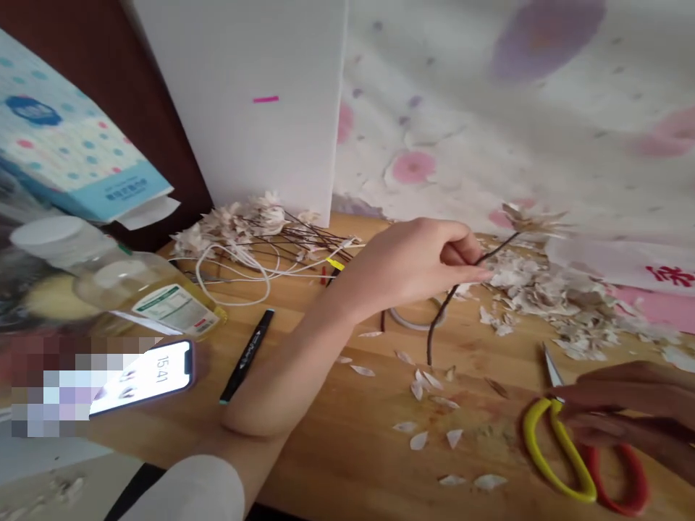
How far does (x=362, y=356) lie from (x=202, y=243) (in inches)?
14.74

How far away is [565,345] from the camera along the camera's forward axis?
36.0cm

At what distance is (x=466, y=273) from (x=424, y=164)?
0.370 metres

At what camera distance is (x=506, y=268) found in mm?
435

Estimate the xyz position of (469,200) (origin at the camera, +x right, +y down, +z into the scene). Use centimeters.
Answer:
(25.2, -16.7, 49.5)

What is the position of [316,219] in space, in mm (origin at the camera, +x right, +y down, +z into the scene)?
(-67, -117, 490)

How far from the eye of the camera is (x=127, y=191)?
28.1cm

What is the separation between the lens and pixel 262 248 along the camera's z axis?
1.505 ft

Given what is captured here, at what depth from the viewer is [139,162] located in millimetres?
287

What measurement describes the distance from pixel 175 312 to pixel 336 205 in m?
0.444

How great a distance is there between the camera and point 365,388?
28.9cm

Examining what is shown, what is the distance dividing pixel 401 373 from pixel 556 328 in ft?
0.897

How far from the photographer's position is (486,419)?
0.279 metres

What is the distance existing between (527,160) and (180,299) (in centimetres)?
57.9

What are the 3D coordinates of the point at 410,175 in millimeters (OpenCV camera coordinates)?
(124, -224, 463)

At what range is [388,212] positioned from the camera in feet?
1.813

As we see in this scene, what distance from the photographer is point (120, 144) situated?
0.864ft
